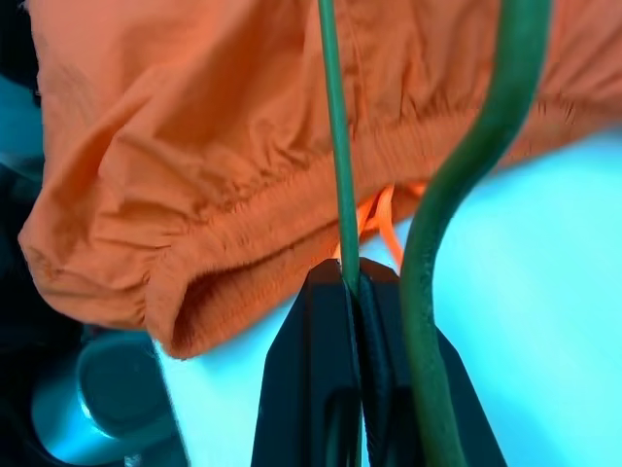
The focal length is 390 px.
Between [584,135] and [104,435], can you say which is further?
[104,435]

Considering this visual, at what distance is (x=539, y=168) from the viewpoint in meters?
0.170

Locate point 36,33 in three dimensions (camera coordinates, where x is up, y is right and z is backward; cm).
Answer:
(10.1, -13.6, -18.9)

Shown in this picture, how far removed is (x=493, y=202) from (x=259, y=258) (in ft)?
0.342

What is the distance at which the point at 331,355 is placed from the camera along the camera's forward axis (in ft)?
0.205

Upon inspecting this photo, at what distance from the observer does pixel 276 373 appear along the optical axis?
63 mm

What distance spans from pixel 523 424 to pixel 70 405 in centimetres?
27.4

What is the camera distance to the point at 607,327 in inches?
6.18

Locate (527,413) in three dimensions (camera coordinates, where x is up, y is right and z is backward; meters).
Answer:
(-0.070, 0.086, -0.149)

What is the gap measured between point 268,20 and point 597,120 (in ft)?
0.473

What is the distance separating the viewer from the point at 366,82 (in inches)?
5.73

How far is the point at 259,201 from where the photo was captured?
145 millimetres

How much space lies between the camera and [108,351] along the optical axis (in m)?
0.285

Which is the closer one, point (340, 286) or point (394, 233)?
point (340, 286)

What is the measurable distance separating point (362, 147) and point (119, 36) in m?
0.129

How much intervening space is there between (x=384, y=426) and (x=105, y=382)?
0.901 feet

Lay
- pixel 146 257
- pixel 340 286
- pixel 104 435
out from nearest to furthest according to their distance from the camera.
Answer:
1. pixel 340 286
2. pixel 146 257
3. pixel 104 435

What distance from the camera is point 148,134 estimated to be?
0.457 ft

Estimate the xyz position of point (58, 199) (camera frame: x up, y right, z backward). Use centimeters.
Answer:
(1.4, -9.9, -15.1)

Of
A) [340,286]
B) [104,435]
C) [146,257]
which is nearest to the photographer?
[340,286]

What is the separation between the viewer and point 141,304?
0.471ft

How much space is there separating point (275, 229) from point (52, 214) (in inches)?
3.55

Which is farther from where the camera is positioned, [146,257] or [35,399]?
[35,399]
